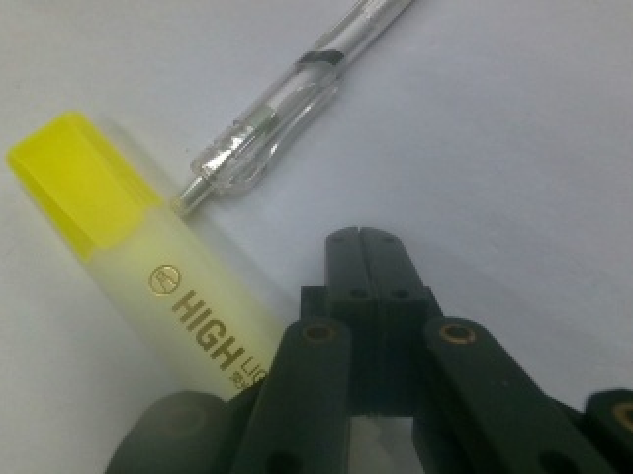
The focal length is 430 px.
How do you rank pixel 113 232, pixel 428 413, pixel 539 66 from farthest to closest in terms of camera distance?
pixel 539 66, pixel 113 232, pixel 428 413

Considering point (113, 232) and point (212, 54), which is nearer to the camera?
point (113, 232)

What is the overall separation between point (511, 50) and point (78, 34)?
14.0 cm

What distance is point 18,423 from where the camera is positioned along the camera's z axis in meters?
0.102

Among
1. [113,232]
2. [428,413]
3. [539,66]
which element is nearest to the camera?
[428,413]

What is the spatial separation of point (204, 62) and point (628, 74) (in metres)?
0.133

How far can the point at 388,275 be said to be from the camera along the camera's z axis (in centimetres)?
7.9

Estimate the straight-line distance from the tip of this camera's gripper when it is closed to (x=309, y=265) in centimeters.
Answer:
1.2

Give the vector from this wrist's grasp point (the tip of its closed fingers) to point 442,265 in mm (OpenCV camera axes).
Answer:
(23, 1, 1)

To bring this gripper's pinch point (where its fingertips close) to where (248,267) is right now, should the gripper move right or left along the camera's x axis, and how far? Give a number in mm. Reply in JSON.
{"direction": "left", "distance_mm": 28}

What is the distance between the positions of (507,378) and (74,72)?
0.146 meters

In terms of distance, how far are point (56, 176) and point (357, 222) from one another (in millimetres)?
78

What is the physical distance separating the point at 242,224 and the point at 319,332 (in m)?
0.055

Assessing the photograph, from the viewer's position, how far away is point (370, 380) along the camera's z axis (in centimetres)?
7.5

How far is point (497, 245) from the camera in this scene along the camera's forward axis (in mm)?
115

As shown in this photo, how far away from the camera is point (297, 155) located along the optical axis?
0.408 ft

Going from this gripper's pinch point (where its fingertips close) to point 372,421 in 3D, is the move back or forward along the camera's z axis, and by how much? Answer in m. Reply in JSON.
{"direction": "back", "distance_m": 0.018}

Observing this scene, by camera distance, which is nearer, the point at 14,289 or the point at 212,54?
the point at 14,289

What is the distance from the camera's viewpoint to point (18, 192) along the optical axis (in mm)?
122

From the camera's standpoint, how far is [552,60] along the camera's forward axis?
135 millimetres

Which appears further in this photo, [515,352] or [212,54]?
[212,54]

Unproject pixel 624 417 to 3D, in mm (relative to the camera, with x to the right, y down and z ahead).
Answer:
(39, 23, 53)

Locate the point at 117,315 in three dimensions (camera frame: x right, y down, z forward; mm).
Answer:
(-51, 20, 110)

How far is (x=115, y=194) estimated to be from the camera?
0.106 metres

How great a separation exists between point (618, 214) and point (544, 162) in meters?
0.024

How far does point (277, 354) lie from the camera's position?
0.210ft

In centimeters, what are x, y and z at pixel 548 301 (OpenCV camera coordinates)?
(6.0, 1.7, 11.0)
